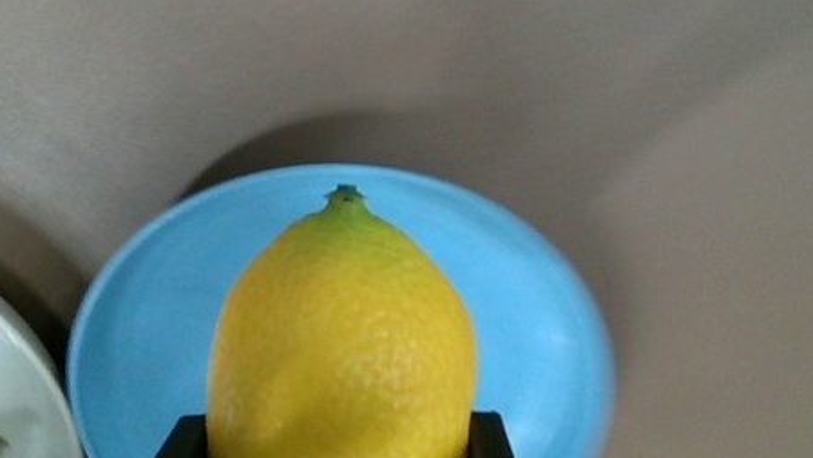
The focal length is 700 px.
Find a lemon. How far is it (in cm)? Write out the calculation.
Location: (343, 359)
Endpoints: (209, 384), (469, 406)
Apparent size = √((469 − 209)² + (406 − 384)²) = 261 px
True size ≈ 5.7 cm
Depth = focal length × true size / apparent size = 700 × 5.7 / 261 = 15.3 cm
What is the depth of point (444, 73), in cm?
24.2
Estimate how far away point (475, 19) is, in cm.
23.4
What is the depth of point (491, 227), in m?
0.258
